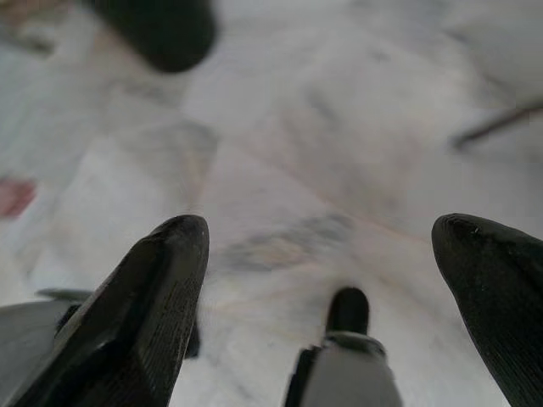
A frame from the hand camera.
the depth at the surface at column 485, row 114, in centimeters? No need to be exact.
Maybe 80 cm.

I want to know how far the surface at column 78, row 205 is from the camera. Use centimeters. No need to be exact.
Roughly 84 cm from the viewpoint.

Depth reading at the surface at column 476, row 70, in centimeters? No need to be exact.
82 cm or so.

